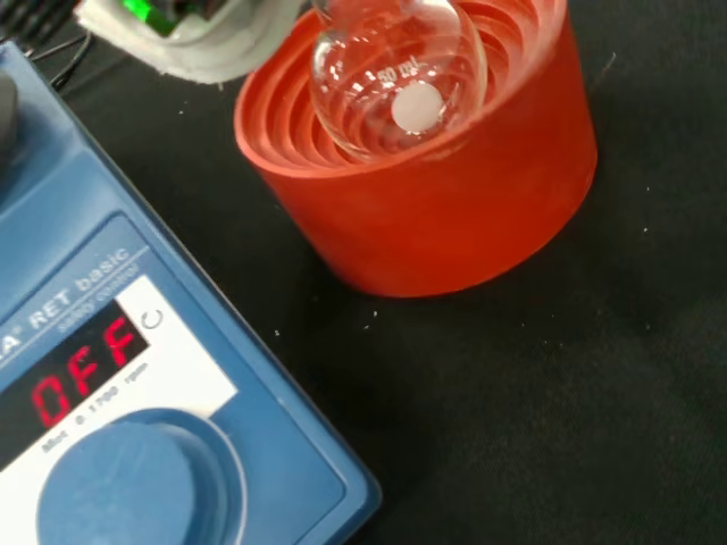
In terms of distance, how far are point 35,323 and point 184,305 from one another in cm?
3.8

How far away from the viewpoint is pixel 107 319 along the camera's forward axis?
159 mm

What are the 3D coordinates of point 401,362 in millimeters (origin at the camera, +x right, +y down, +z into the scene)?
(9, 24, 183)

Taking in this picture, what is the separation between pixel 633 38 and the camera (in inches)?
8.99

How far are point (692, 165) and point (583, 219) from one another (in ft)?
0.103

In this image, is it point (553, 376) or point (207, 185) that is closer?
point (553, 376)

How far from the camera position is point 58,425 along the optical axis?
0.150 metres

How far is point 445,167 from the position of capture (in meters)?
0.159

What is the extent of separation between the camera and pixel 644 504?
0.454 feet

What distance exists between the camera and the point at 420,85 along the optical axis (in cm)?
17.4

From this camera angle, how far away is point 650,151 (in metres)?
0.195

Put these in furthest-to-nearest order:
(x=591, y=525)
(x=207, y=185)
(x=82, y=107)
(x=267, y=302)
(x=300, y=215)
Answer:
(x=82, y=107), (x=207, y=185), (x=267, y=302), (x=300, y=215), (x=591, y=525)

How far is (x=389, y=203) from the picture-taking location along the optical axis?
0.545 feet

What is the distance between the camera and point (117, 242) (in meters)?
0.168

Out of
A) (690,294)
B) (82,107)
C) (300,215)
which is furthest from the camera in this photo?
(82,107)

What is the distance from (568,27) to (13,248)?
0.148 m

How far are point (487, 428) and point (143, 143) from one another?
21.9 centimetres

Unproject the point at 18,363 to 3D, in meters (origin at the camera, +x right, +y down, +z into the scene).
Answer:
(-0.079, 0.021, 0.160)

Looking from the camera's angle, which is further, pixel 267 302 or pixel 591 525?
pixel 267 302

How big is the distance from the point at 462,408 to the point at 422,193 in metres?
0.053

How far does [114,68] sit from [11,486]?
0.932 feet

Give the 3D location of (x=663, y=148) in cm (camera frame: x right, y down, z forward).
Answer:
(8.2, -3.5, 19.4)

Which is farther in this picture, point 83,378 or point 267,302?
point 267,302
